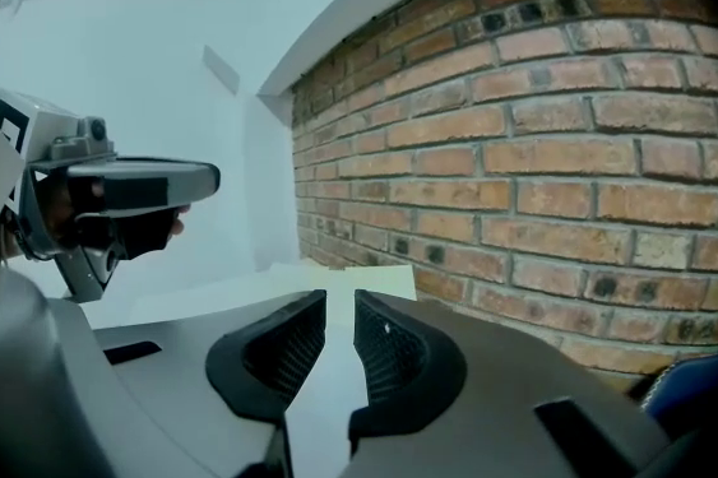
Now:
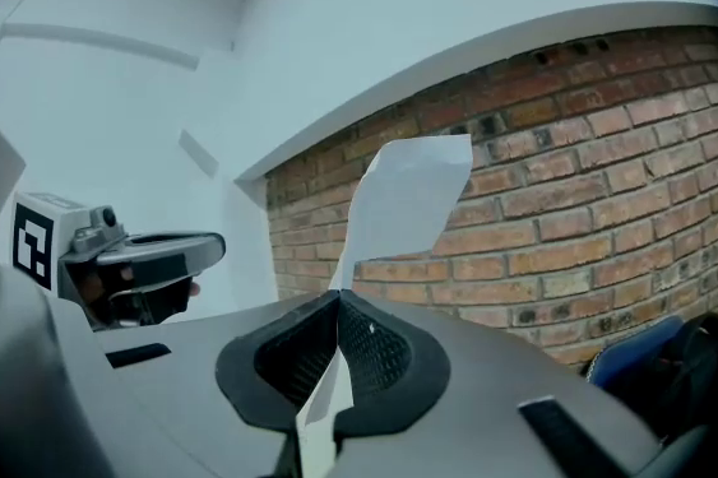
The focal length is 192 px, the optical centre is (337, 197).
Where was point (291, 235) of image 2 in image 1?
[314, 152]
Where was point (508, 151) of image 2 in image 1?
[597, 38]
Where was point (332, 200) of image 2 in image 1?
[360, 105]
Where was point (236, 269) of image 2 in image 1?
[252, 194]
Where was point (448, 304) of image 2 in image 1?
[501, 246]
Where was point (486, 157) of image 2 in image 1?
[569, 42]
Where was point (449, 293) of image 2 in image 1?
[506, 231]
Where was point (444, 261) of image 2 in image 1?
[506, 182]
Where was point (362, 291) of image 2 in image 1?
[387, 218]
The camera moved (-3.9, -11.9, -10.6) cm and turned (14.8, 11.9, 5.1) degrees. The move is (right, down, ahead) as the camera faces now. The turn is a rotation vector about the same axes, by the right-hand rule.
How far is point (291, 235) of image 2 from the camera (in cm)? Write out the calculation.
In image 1: (314, 152)
Lens distortion: small
Without the rotation = (314, 152) rotated by (-14.8, -11.9, -5.1) degrees = (271, 206)
Disparity in y = 206 − 235 = -29 px
Pixels from centre = 206 − 197 = 9 px
Depth = (focal length × move down − pixels from centre × move ahead) / disparity = (192 × (-11.9) − 9 × (-10.6)) / (-29) = (-2284.8 − (-95.4)) / (-29) = -2189.4 / (-29) = 75.5 cm
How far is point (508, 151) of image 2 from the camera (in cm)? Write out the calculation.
In image 1: (597, 38)
Lens distortion: too large to triangulate
Depth by eye ≈ 31.3 cm
